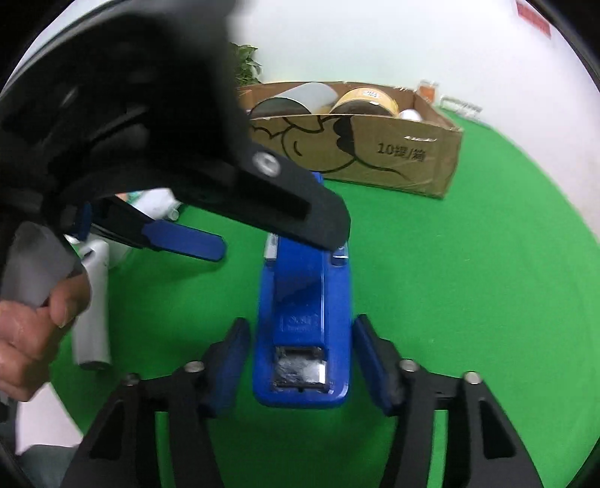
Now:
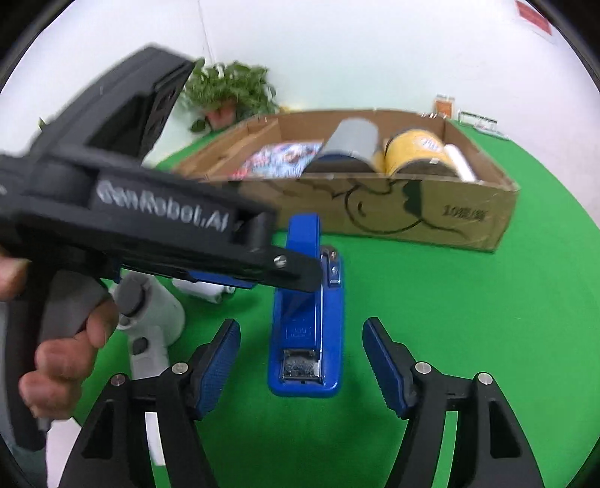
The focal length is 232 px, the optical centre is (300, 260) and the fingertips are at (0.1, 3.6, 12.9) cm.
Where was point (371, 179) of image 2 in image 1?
[303, 117]
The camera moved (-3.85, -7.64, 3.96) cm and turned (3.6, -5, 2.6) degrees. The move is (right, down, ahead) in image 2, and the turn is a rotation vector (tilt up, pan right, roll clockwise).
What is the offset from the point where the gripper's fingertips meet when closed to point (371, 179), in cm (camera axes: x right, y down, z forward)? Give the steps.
Same point in image 1: (303, 117)
Lens distortion: too large to triangulate
Depth by eye ≈ 16.5 cm
Right of the camera ≈ 5.5 cm
Down from the camera ≈ -6.2 cm
From the fingertips = (right, down, depth) - fingertips = (5.5, -6.2, 16.5) - (0.1, 3.6, 12.9) = (5.4, -9.8, 3.6) cm
Between the fingers? no
